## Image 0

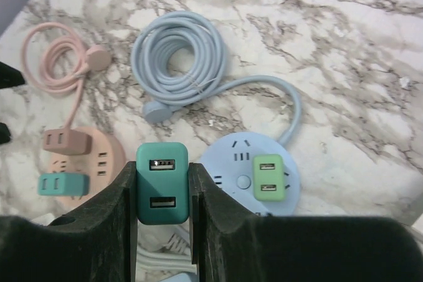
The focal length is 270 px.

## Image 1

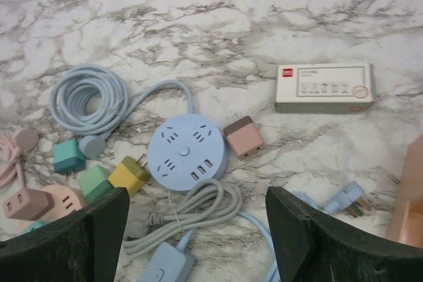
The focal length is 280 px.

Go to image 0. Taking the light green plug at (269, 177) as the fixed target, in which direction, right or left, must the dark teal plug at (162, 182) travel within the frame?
right
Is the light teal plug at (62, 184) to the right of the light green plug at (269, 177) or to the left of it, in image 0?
left
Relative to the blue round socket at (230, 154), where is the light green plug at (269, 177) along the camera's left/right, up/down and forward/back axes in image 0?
right 21 mm, down 15 mm, back 62 mm
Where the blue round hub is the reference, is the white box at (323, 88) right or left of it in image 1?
right
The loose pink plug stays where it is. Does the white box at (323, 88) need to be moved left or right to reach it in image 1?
left
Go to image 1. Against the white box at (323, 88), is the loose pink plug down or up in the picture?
down
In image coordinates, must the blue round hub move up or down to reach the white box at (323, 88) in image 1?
up
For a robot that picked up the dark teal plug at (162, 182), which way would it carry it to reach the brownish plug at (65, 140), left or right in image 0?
left
